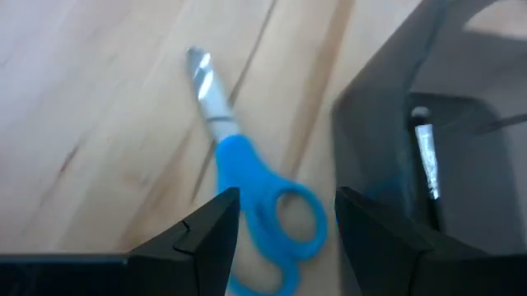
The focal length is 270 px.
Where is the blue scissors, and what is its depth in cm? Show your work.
Pixel: (244, 173)
Opposite edges: (188, 49), (303, 259)
Apparent size = √((303 − 188)² + (259 − 49)²) = 239 px
Real size ≈ 12.0 cm
Depth = focal length × real size / apparent size = 270 × 12.0 / 239 = 13.6 cm
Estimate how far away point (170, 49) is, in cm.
13.7
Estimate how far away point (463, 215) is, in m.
0.152
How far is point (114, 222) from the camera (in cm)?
11.6
